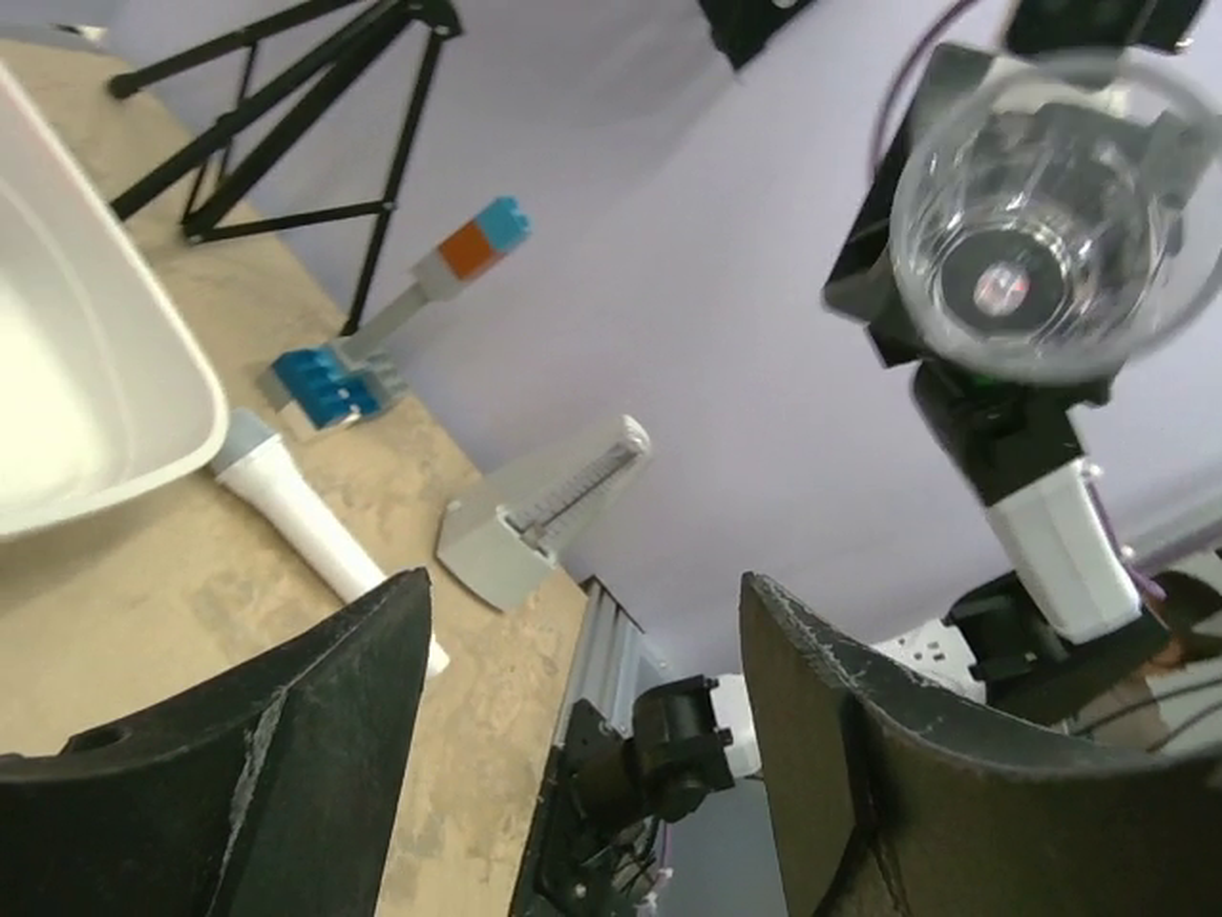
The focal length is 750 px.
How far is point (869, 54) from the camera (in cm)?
64.4
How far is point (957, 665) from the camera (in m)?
0.522
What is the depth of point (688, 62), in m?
0.659
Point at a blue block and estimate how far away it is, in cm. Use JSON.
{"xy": [503, 220], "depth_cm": 56.3}
